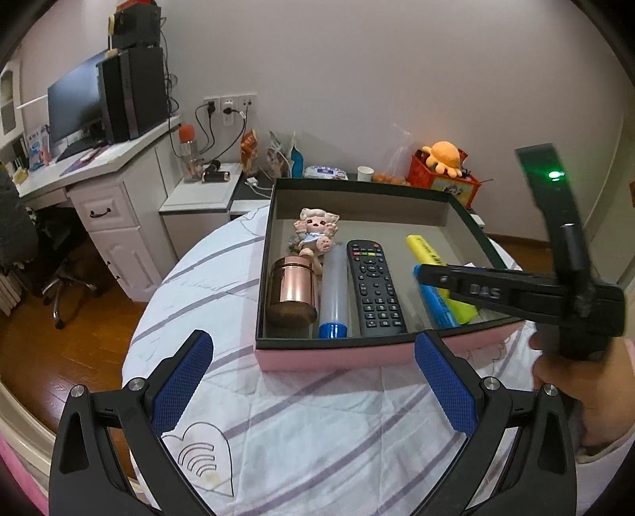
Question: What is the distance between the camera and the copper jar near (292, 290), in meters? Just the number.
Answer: 0.203

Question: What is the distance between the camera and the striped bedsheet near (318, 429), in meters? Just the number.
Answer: 0.161

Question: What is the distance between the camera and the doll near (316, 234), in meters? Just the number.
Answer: 0.263

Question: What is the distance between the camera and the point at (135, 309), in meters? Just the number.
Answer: 0.972

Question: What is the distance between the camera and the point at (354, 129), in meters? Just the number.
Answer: 1.009

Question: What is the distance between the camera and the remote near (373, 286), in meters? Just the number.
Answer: 0.247

